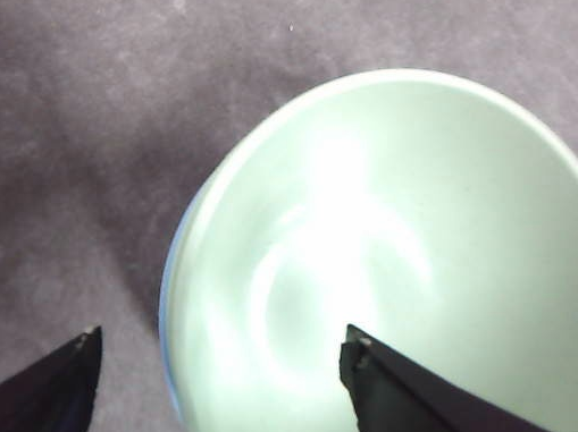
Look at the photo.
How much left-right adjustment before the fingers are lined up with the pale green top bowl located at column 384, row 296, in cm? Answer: 6.9 centimetres right.
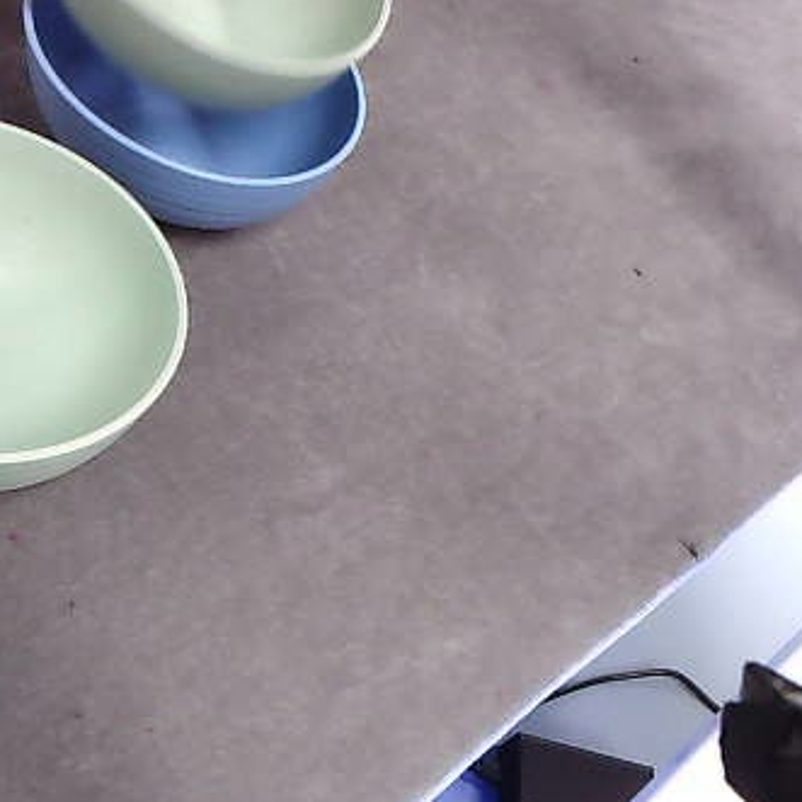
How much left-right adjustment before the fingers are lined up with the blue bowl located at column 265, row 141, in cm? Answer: 4.4 centimetres left.
